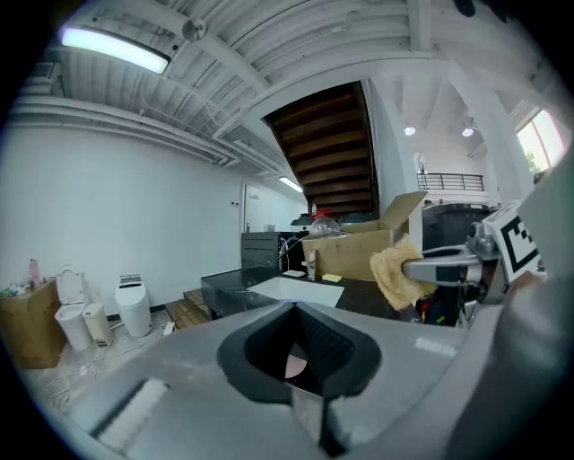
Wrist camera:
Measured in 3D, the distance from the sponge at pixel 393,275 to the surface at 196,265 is 8.7 ft.
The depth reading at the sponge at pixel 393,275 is 0.5 ft.
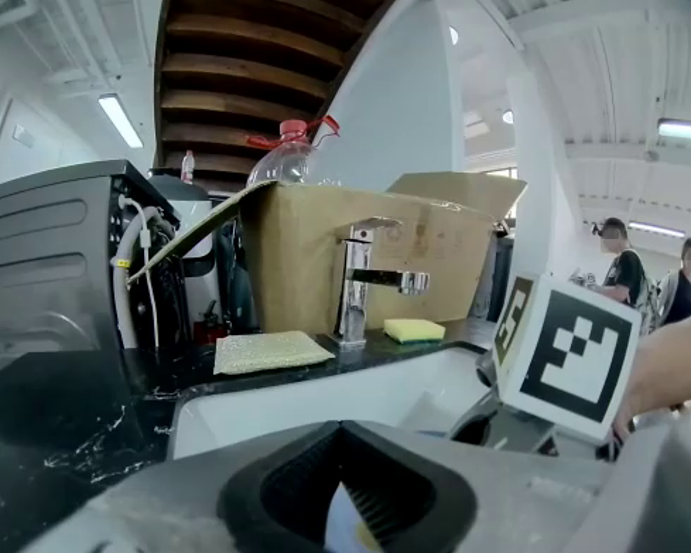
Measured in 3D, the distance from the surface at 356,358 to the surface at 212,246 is 3.9 ft.
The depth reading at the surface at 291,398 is 0.7 ft.
